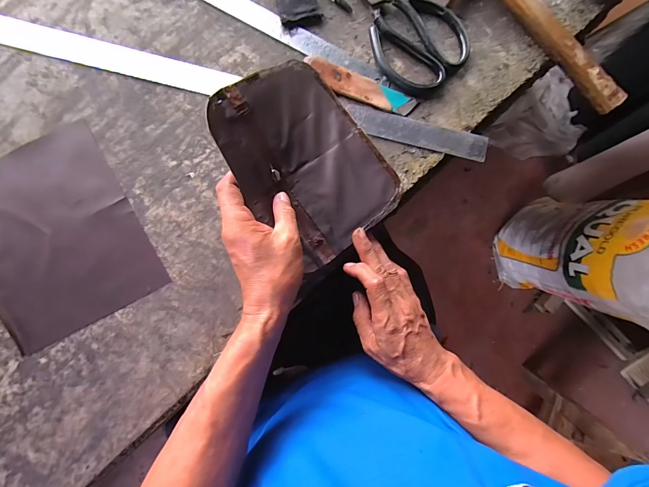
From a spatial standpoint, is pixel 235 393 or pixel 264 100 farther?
pixel 264 100

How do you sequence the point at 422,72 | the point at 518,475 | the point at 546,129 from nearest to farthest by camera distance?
the point at 518,475 < the point at 422,72 < the point at 546,129

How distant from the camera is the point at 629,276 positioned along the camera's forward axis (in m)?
0.701

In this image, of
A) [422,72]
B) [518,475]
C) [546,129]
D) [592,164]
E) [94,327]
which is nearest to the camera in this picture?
[518,475]

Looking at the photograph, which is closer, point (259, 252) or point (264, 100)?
point (259, 252)

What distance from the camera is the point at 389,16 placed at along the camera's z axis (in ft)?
1.212

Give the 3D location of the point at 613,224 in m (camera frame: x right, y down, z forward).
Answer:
(0.697, -0.045, 0.779)

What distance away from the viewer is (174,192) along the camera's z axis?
1.115 feet

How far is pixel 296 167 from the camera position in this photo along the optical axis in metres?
0.331

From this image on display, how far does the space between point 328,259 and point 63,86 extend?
1.101 ft

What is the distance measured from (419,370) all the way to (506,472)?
10.4 cm

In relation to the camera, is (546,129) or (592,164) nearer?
(592,164)

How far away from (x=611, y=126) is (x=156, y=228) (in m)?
1.514

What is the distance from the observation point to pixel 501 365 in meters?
1.185

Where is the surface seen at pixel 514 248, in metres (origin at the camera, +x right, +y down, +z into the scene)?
(0.640, 0.017, 1.089)

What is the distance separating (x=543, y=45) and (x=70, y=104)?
0.528m

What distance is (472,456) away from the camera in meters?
0.262

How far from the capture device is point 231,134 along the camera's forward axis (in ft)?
0.902

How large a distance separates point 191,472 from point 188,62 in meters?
0.388

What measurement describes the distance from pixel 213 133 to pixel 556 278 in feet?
3.344

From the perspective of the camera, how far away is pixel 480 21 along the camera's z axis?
37.8cm

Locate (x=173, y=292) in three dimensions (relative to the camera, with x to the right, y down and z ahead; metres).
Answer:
(-0.157, 0.051, 0.336)

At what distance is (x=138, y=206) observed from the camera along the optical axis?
13.29 inches
